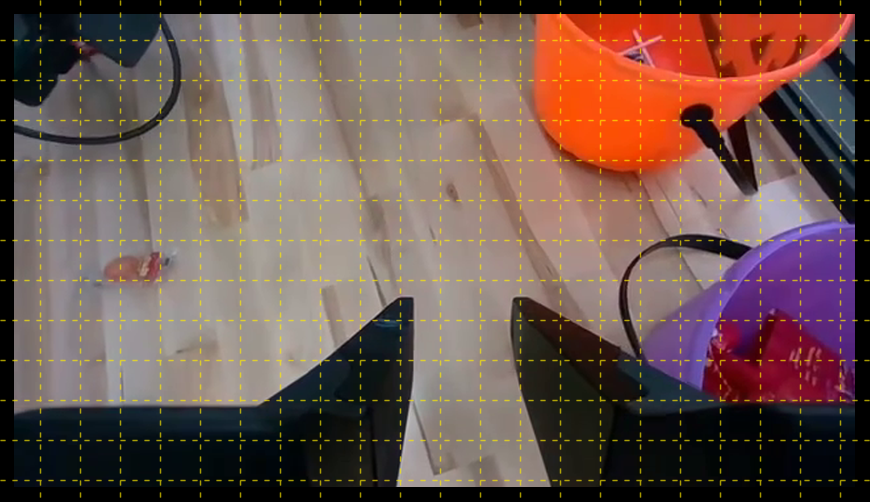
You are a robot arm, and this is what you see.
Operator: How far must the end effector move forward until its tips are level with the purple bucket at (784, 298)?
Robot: 140 millimeters from the fingertips.
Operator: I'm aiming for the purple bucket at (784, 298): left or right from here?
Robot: The purple bucket at (784, 298)? right.
